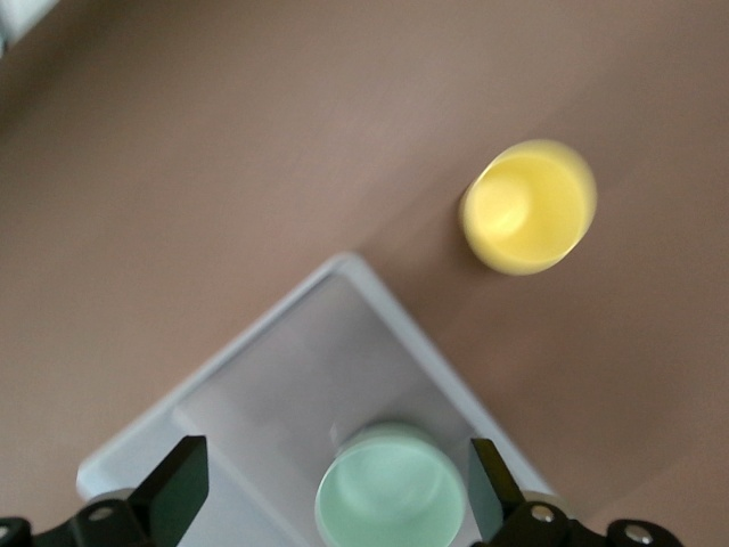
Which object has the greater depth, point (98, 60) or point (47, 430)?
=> Point (47, 430) sits farther back.
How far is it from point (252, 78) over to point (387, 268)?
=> About 18.6 centimeters apart.
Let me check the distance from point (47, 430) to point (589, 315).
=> Around 50.0 centimeters, point to point.
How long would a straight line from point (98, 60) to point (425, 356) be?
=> That's roughly 35.7 centimeters.
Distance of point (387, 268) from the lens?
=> 37.1 centimeters, roughly.
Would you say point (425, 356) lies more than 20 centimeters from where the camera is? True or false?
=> True.
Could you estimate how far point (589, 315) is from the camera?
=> Estimated at 37.6 centimeters.
